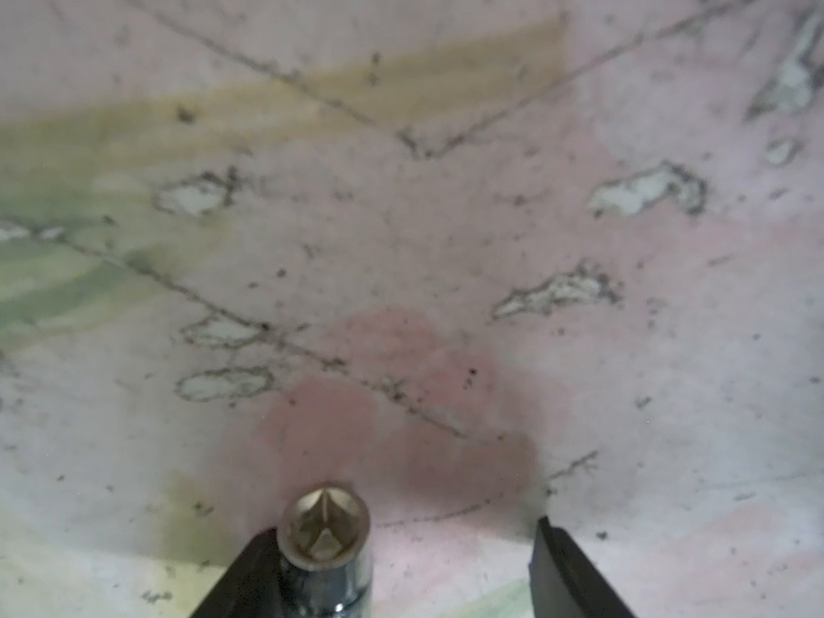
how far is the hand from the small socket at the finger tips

around 2.0 cm

